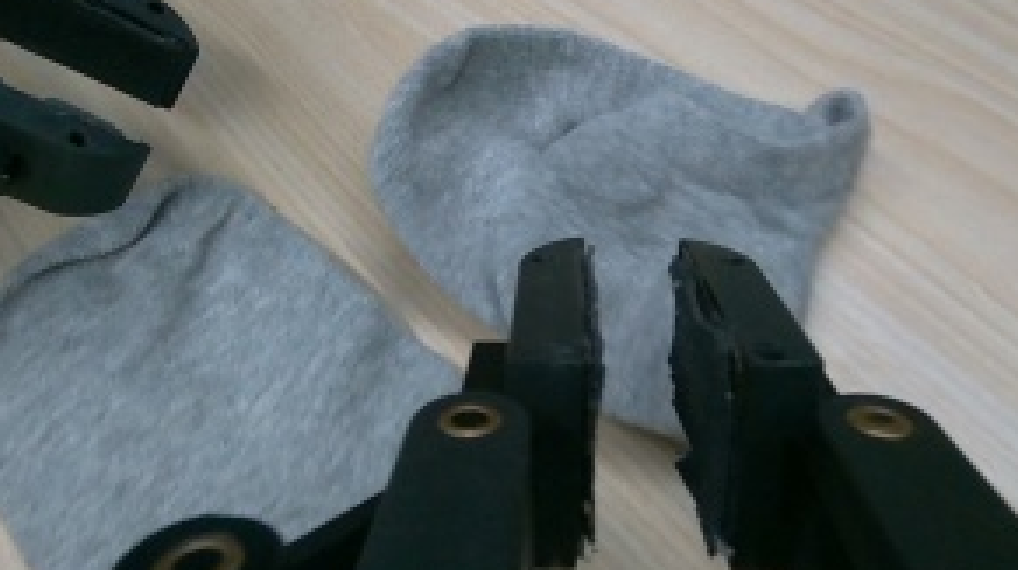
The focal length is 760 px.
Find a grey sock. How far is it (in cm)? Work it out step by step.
Location: (554, 141)
Edge pixels: (381, 137), (809, 280)
Size in the image = sqrt((809 - 381)**2 + (280 - 137)**2) = 451 px
Actual size ~ 9.1 cm
Depth = focal length * actual size / size in the image = 760 * 9.1 / 451 = 15.3 cm
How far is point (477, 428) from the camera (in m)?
0.066
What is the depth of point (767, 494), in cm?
7.1
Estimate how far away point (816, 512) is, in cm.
6.9
